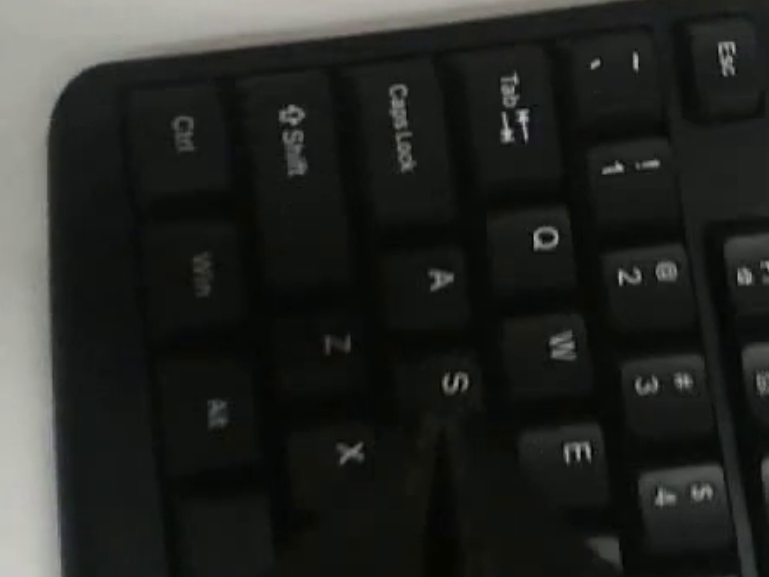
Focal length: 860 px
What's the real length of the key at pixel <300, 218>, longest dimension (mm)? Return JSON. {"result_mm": 37}
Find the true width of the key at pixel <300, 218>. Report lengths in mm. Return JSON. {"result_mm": 15}
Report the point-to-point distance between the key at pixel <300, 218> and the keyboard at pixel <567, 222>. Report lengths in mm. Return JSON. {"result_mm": 46}
